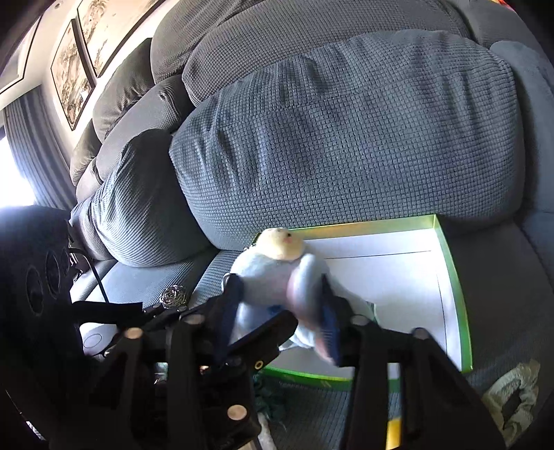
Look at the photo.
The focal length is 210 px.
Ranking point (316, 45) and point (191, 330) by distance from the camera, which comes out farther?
Point (316, 45)
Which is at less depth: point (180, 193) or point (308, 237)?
Point (308, 237)
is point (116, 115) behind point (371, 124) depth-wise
Yep
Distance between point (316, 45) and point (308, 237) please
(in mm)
Approximately 366mm
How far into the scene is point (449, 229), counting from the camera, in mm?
Approximately 235mm
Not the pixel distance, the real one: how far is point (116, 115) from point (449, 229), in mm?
Approximately 1099mm
